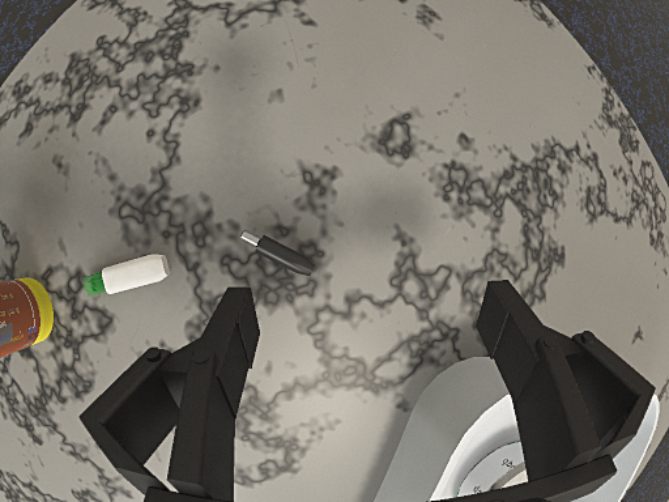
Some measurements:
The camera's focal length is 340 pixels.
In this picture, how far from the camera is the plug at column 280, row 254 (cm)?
About 17.7 cm.

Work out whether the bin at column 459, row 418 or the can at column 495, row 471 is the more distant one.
The can.

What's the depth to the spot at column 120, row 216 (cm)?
About 17.3 cm.

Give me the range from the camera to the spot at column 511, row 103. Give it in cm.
About 21.1 cm.

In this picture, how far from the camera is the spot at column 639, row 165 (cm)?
About 23.8 cm.

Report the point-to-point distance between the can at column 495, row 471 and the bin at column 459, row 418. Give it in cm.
About 8.5 cm.

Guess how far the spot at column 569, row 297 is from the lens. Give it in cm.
About 22.0 cm.

